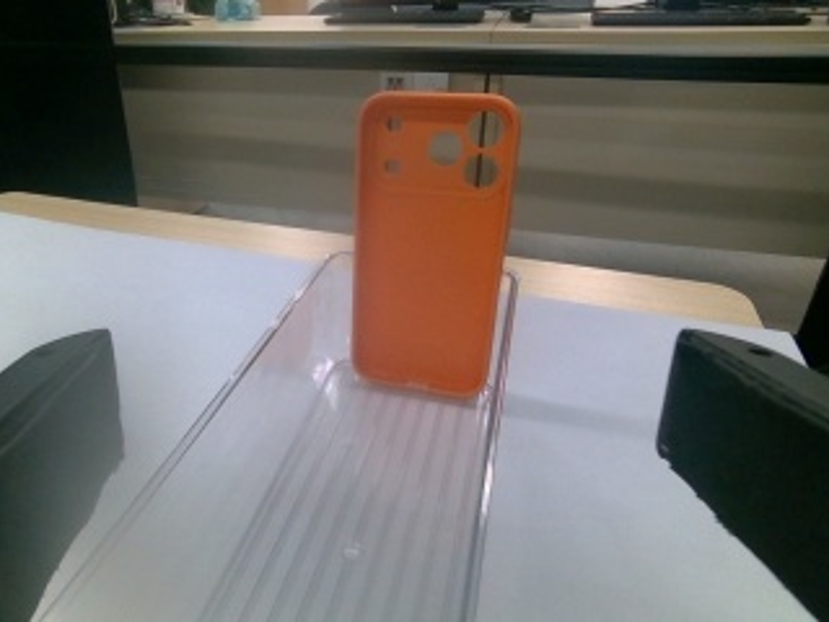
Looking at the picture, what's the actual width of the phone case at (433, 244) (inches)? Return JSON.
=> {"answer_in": 3.0}
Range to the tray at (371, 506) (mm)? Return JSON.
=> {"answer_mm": 249}
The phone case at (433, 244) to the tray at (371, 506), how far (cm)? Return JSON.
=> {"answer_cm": 12.9}
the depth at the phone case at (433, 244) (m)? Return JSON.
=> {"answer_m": 0.283}
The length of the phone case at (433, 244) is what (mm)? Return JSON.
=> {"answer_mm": 154}
